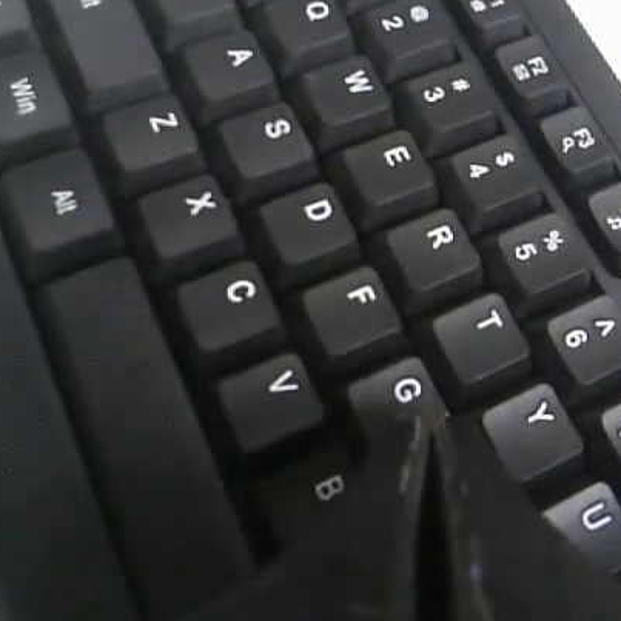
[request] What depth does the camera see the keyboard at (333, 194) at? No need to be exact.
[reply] 144 mm.
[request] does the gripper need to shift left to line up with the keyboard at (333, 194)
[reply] Yes.
